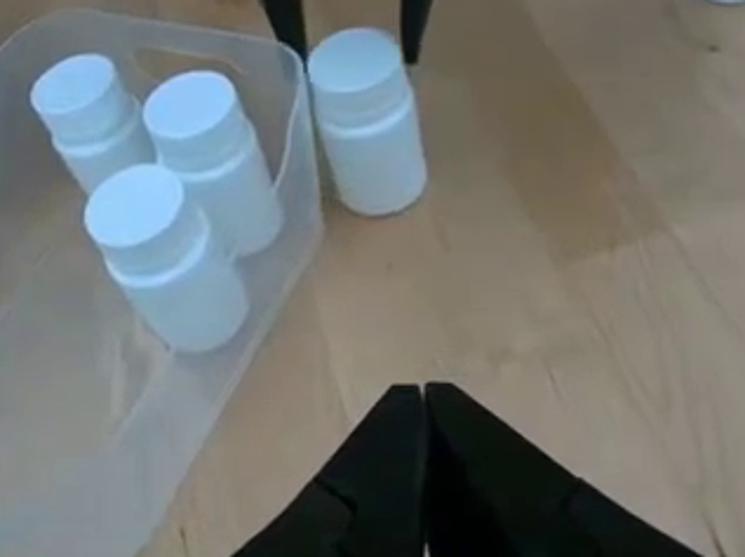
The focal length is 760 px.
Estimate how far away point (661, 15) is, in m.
0.361
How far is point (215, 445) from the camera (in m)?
0.282
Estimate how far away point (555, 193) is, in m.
0.315
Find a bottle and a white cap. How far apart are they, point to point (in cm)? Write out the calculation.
Bottle: at (170, 266), depth: about 25.7 cm
White cap: at (358, 78), depth: about 28.3 cm
Difference in the image plane: about 9.6 cm
Depth difference = 28.3 - 25.7 = 2.6 cm
Total distance = sqrt(difference in the image plane^2 + depth difference^2) = sqrt(9.6^2 + 2.6^2) = 9.9 cm
